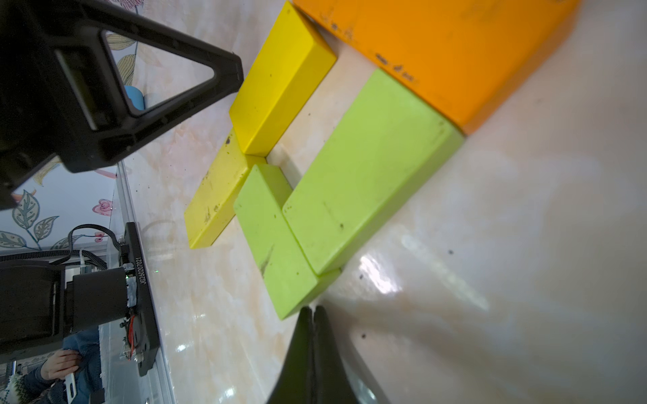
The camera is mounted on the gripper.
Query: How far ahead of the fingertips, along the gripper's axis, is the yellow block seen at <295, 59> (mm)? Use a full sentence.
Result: The approach depth from the fingertips to the yellow block seen at <295, 59> is about 43 mm.
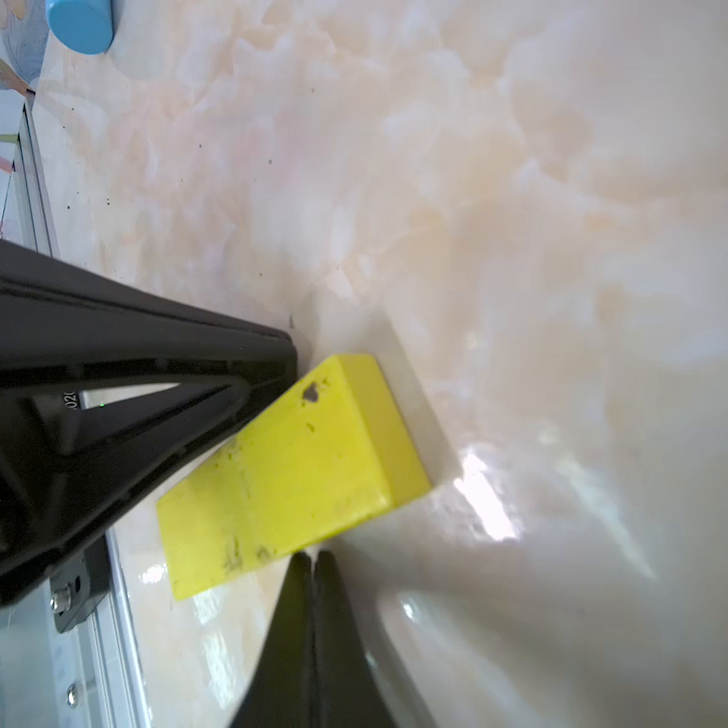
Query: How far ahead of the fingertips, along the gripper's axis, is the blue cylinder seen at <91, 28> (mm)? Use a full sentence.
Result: The approach depth from the fingertips to the blue cylinder seen at <91, 28> is about 189 mm.
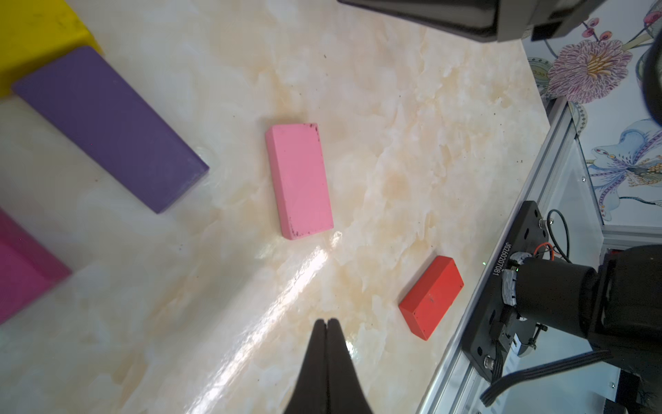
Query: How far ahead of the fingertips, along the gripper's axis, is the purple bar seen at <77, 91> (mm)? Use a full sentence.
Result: The approach depth from the fingertips to the purple bar seen at <77, 91> is about 33 mm.
